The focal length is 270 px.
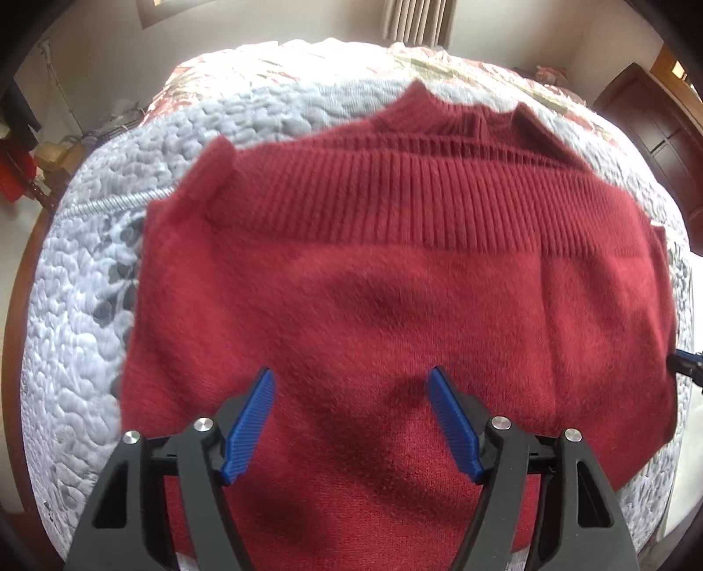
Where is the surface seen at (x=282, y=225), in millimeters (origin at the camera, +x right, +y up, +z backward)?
(-42, 44, -155)

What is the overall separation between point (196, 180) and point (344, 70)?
0.83 meters

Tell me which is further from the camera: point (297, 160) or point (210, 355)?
point (297, 160)

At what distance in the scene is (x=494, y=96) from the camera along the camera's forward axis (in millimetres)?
198

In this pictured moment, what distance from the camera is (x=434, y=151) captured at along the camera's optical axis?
0.16m

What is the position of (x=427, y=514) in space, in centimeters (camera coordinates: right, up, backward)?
(4.1, -11.6, -10.6)

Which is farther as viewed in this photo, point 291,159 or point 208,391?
point 291,159

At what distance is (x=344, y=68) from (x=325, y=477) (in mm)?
999

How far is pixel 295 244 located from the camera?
15.3 cm

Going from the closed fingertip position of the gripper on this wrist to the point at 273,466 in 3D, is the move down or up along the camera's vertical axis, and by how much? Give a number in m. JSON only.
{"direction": "down", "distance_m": 0.050}

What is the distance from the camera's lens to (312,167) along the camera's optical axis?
16.4cm

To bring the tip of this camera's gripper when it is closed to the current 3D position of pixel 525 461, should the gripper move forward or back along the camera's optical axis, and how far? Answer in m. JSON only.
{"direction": "back", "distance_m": 0.078}

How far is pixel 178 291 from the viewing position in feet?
0.43

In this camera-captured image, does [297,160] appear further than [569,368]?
Yes

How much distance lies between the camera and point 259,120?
0.648 ft

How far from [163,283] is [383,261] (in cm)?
12.8

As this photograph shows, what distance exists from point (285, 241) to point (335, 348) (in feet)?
0.23

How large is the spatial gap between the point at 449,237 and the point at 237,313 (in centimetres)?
12.9

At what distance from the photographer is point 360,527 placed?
0.341 feet

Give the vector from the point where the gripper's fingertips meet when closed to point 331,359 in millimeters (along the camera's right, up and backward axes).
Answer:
(-10, 4, -3)

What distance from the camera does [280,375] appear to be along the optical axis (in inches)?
5.18

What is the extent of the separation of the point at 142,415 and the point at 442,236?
0.660ft

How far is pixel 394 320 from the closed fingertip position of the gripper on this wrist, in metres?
0.03

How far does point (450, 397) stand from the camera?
0.09 m

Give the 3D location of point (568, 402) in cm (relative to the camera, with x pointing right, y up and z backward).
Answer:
(13.3, -6.4, -11.5)
